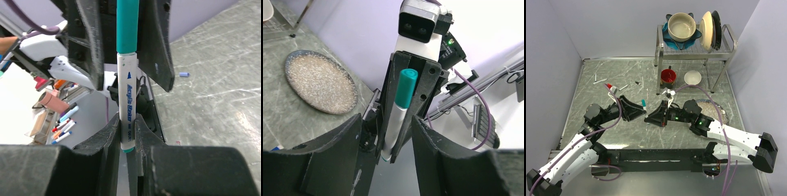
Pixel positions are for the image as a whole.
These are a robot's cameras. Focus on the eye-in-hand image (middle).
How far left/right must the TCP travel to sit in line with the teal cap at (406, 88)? right by 1.6 cm
